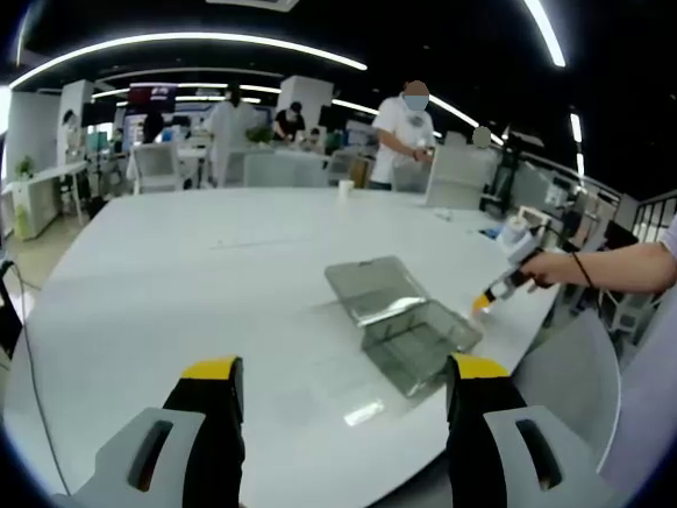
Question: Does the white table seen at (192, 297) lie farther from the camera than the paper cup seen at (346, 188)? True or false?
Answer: false

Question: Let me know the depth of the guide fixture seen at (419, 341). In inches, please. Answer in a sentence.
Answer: The distance from the camera to the guide fixture seen at (419, 341) is 14.7 in.

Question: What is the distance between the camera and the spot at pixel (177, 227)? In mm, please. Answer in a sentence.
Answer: The z-distance from the camera to the spot at pixel (177, 227) is 608 mm.

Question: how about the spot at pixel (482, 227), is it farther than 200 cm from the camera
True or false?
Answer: false

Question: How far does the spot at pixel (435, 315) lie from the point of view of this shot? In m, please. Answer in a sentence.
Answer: From where the picture was taken, the spot at pixel (435, 315) is about 0.401 m away.

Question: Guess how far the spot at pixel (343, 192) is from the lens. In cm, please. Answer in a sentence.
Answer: The distance from the camera to the spot at pixel (343, 192) is 117.5 cm.

